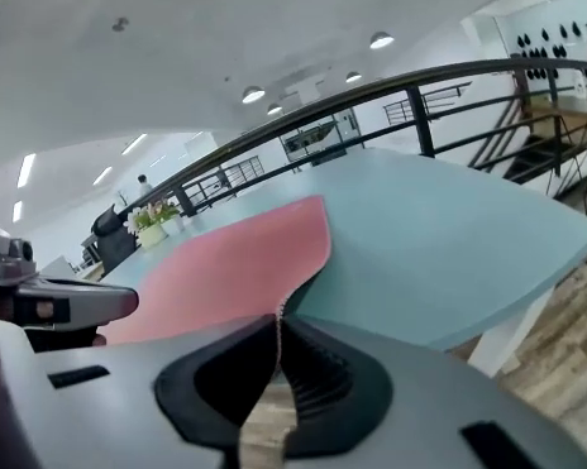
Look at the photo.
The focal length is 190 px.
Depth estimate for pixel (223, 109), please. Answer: 4694 millimetres
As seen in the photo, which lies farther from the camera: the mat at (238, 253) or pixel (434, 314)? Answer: the mat at (238, 253)
